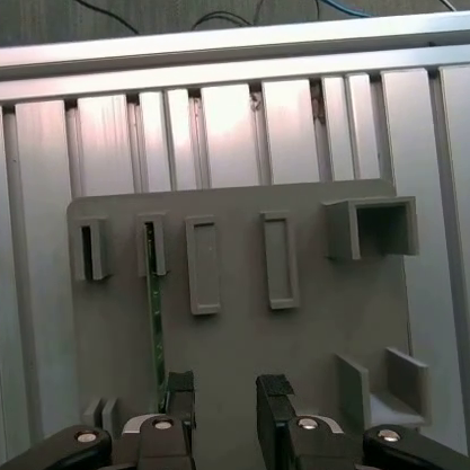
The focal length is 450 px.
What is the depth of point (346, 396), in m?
0.264
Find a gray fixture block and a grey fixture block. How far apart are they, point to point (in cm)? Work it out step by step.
Gray fixture block: pixel (369, 225), depth ~ 27.9 cm
Grey fixture block: pixel (400, 399), depth ~ 26.0 cm
Gap in the image plane ~ 10.3 cm
Depth gap = 27.9 - 26.0 = 1.9 cm
Total distance = sqrt(gap in the image plane**2 + depth gap**2) = sqrt(10.3**2 + 1.9**2) = 10.5 cm
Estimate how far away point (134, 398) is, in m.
0.272
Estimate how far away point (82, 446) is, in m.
0.101
